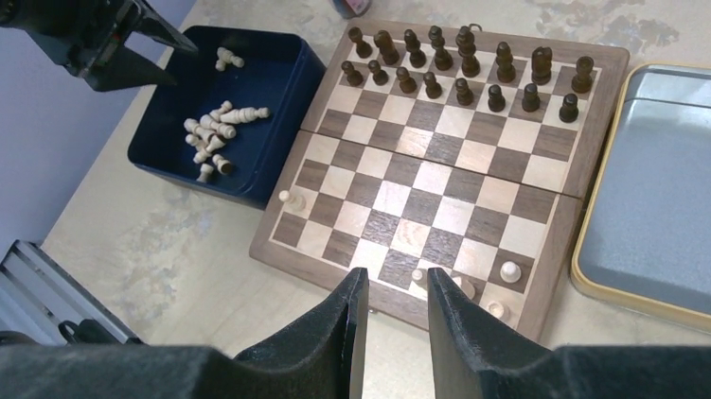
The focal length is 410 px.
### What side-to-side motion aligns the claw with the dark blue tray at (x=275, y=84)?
15.1 cm left to line up with the dark blue tray at (x=275, y=84).

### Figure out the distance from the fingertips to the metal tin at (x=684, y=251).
About 28.3 cm straight-line.

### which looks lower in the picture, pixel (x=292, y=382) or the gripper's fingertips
In the picture, pixel (x=292, y=382) appears lower than the gripper's fingertips.

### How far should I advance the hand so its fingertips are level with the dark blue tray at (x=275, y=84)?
Still 36.8 cm.

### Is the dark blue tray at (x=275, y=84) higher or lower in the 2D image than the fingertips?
The dark blue tray at (x=275, y=84) is higher in the 2D image.

